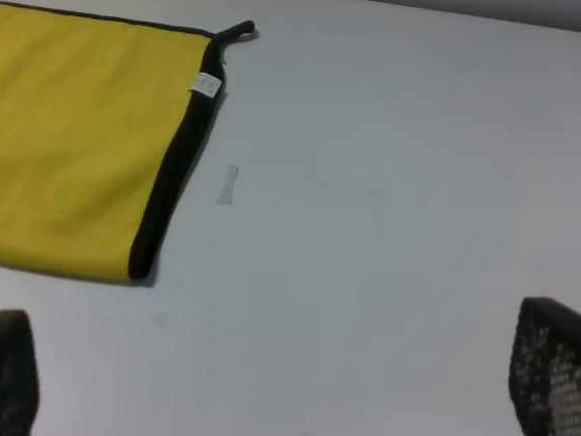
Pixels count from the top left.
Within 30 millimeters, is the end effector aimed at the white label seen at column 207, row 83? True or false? false
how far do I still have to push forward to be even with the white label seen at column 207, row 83 0.414 meters
